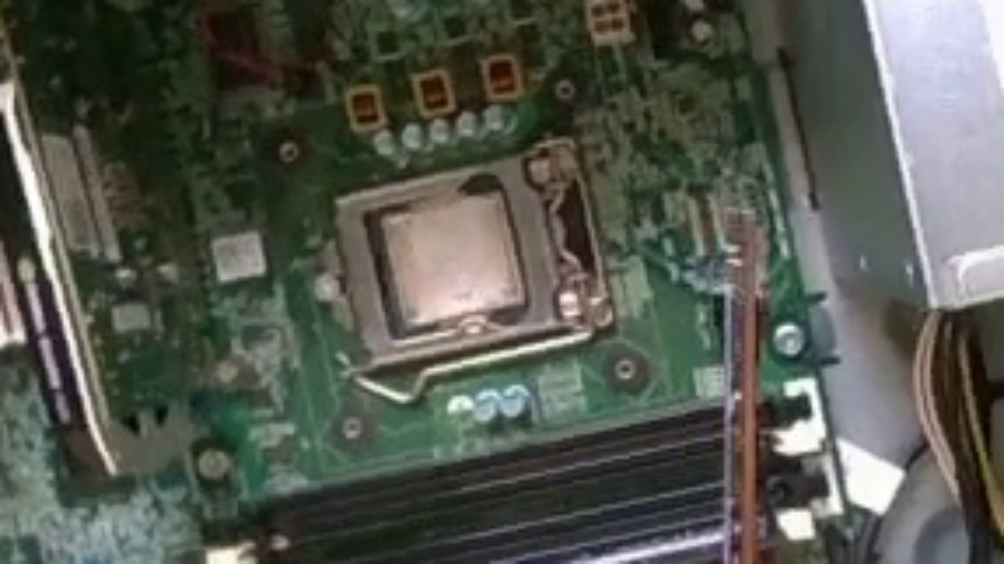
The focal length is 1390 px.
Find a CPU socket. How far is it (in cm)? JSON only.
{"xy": [470, 257], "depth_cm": 36.1}
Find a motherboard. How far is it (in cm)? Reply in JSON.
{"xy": [306, 197], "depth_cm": 36.7}
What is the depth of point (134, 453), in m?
0.32
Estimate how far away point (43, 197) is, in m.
0.30
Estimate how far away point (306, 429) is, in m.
0.37
